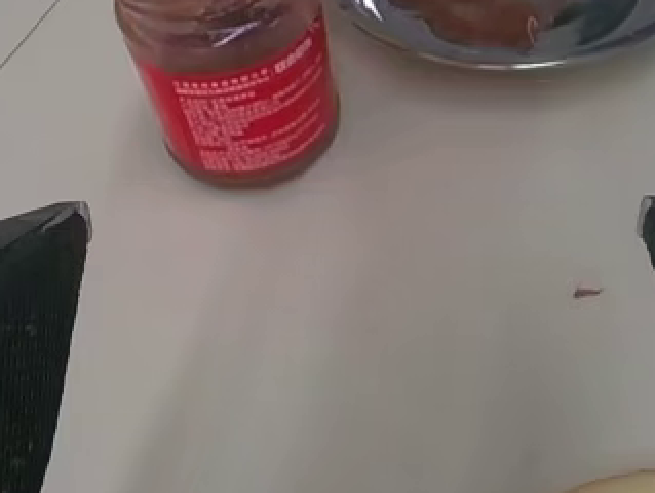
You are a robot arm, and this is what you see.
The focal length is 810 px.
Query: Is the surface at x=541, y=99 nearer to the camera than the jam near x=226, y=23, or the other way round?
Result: the jam near x=226, y=23
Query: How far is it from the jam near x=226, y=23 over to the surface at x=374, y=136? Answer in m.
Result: 0.077m
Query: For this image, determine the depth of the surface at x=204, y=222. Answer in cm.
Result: 25.0cm
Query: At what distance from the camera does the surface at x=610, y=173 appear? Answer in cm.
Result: 24.1cm
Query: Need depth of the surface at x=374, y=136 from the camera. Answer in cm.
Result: 26.1cm
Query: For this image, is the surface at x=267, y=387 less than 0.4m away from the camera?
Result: yes
